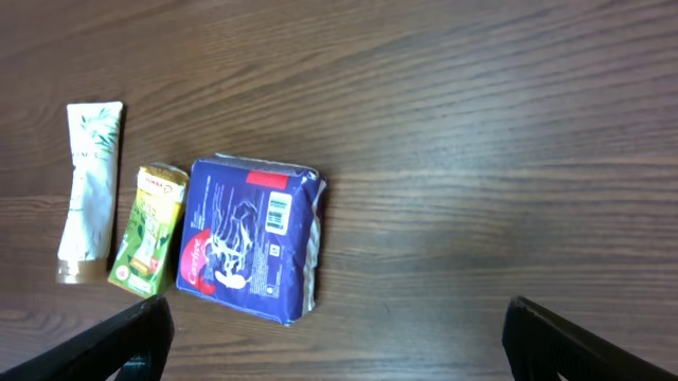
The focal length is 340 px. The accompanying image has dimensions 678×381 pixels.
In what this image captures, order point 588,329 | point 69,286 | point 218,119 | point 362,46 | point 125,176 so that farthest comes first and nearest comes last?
point 69,286 → point 125,176 → point 218,119 → point 362,46 → point 588,329

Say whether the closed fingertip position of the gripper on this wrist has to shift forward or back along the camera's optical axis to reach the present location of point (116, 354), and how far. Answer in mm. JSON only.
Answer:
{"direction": "back", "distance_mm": 23}

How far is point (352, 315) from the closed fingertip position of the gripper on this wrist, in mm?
239

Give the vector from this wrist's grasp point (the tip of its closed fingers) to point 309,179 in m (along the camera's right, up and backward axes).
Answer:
(-0.021, 0.043, -0.186)

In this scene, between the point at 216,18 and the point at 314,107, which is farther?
the point at 216,18

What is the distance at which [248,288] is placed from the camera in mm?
287

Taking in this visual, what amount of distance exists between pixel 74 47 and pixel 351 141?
0.406 meters

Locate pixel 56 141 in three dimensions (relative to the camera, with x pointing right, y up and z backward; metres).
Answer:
(-0.376, 0.064, -0.458)

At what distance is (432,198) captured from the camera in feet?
0.966

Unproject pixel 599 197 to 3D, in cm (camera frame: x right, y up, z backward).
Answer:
(19.6, -0.6, -25.4)

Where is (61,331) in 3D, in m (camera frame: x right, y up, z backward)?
(-0.367, -0.192, -0.455)

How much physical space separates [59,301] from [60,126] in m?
0.235

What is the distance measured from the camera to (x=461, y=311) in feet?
0.939

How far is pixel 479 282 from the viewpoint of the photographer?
0.923 ft

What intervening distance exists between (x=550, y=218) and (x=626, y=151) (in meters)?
0.070

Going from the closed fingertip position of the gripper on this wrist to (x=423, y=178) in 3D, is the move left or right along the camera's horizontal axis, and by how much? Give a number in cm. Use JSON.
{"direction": "right", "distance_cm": 7.6}

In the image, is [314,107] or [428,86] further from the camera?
[314,107]

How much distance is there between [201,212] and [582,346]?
0.295 metres

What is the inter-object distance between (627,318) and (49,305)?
64.4 centimetres

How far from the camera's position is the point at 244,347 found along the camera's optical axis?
35.8 cm

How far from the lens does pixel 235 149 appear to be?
14.24 inches

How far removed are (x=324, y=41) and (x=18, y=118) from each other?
0.471 metres

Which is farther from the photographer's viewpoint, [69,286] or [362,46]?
[69,286]

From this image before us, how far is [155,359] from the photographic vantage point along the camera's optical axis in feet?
0.285

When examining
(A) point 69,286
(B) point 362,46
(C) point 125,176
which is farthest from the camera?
(A) point 69,286

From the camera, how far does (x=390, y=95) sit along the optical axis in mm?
307

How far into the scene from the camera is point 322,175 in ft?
1.073
